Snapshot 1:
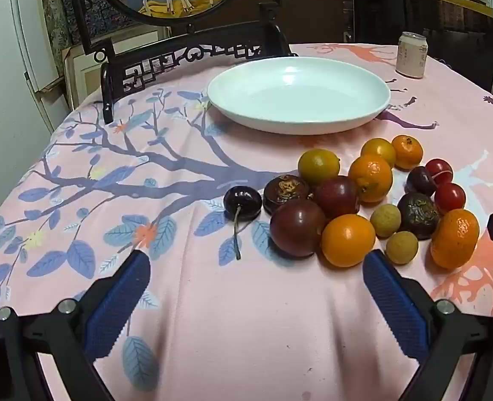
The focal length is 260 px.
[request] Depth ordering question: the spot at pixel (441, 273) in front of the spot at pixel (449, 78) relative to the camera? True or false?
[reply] true
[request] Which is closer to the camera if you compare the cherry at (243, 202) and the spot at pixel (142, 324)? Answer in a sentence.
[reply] It's the spot at pixel (142, 324).
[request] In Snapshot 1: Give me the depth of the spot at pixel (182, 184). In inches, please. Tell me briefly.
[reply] Depth: 10.0 in.
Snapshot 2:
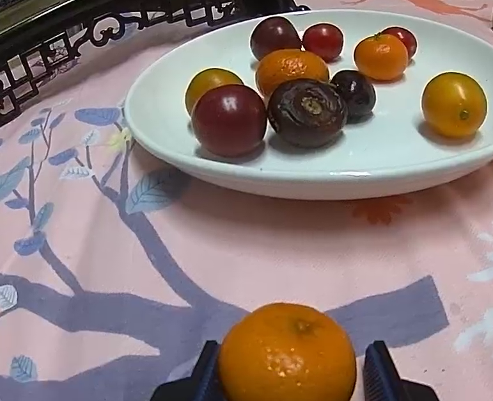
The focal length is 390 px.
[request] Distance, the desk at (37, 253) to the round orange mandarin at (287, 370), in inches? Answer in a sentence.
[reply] I get 6.3 in.
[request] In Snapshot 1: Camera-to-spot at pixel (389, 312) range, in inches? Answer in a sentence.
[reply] I'd estimate 3.3 in.
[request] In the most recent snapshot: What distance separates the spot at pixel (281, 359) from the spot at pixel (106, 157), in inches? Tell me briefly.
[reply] About 7.7 in.
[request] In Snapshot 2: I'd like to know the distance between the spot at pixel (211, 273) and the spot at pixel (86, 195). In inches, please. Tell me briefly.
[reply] Around 4.1 in.
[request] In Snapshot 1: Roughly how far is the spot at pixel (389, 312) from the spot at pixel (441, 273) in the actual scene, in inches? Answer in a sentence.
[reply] I'd say 4.7 in.
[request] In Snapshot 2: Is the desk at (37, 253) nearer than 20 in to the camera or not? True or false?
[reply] true
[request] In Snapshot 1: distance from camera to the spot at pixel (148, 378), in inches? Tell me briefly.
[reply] About 5.1 in from the camera.
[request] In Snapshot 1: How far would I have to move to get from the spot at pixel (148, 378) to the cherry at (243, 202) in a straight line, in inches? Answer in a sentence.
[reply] I'd say 5.8 in.
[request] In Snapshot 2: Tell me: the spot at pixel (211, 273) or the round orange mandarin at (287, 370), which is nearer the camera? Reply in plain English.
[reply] The round orange mandarin at (287, 370), by the look of it.
